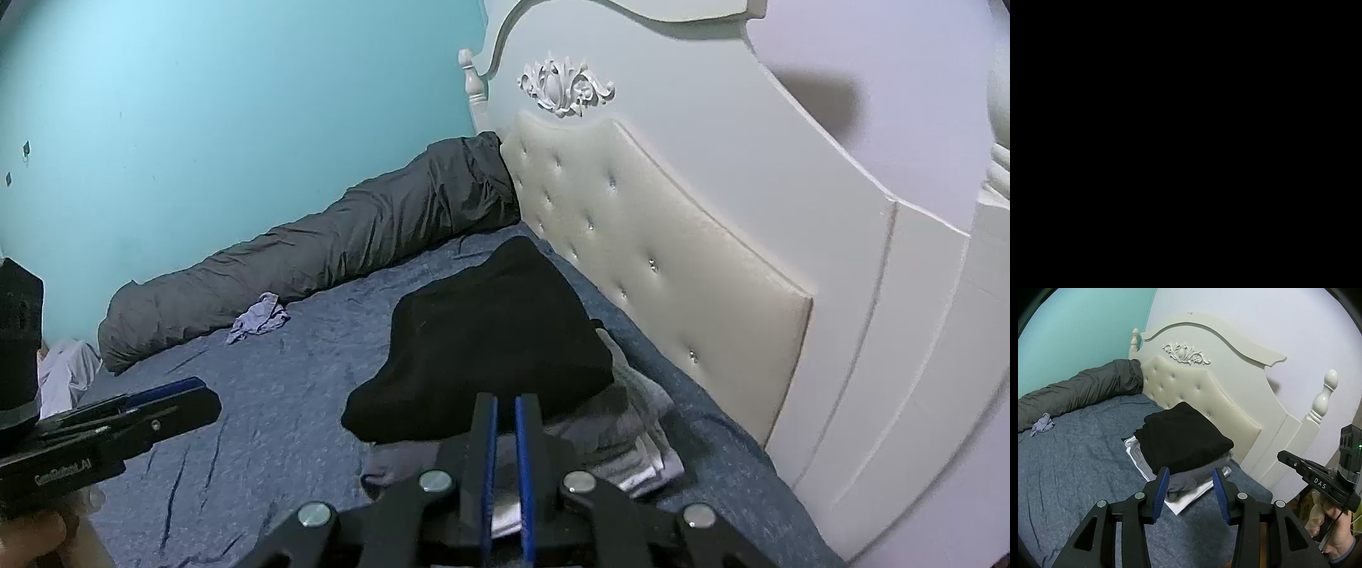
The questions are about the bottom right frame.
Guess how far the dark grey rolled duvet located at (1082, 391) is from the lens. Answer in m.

0.654 m

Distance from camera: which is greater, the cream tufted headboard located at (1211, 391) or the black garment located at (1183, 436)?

the cream tufted headboard

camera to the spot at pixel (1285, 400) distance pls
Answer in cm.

43.9 cm

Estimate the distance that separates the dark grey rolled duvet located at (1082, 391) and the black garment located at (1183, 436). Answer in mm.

861 mm

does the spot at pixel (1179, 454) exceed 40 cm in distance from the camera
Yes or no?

no

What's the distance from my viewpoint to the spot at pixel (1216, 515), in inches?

15.2 in

